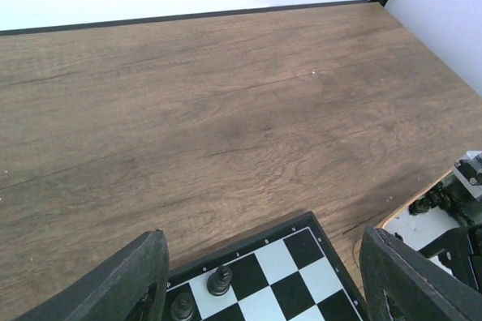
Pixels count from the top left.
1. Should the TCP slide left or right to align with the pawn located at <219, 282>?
Left
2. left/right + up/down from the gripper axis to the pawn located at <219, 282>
Left: 3.7 centimetres and down: 15.0 centimetres
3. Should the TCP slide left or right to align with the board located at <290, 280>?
Right
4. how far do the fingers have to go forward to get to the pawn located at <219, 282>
11.4 centimetres
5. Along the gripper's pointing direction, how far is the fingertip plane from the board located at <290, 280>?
13.4 centimetres
